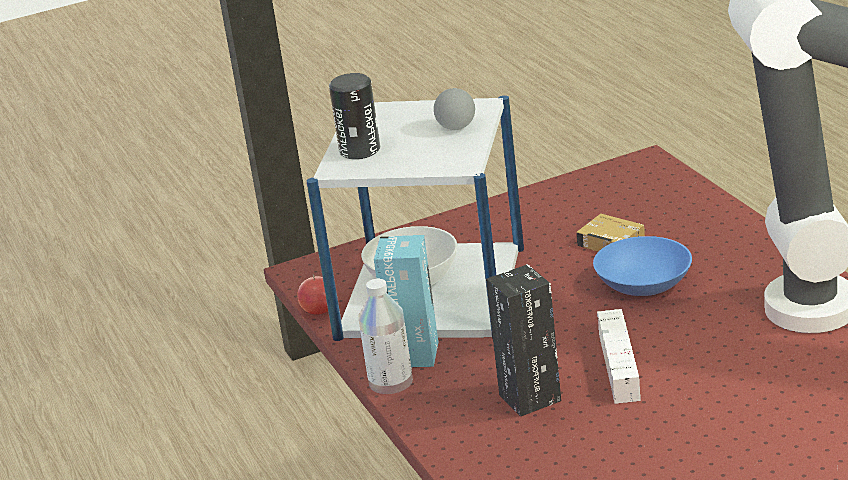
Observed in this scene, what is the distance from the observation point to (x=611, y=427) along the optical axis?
2399 millimetres

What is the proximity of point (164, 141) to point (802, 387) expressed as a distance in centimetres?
348.3

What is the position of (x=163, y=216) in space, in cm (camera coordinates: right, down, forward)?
(-79.4, -7.2, 507.6)

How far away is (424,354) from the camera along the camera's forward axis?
2.583m

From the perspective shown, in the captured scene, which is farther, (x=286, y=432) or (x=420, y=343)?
(x=286, y=432)

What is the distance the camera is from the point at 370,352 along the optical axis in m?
2.513

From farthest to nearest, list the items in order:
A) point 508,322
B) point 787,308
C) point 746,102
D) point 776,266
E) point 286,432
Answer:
point 746,102
point 286,432
point 776,266
point 787,308
point 508,322

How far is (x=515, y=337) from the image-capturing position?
2384 mm

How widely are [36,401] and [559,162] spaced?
1.759 meters

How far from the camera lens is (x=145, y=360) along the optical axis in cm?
435.5

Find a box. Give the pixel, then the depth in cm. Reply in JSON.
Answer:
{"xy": [607, 232], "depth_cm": 284.4}

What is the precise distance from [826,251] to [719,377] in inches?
9.79

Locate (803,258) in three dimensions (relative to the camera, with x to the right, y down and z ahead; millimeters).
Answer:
(568, 28, 2493)

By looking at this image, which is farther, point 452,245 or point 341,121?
point 452,245

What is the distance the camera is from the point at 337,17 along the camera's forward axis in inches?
251.59

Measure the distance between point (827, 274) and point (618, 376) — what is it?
0.365 meters

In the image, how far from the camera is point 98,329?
452.4cm

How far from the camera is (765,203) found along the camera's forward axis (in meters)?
4.707
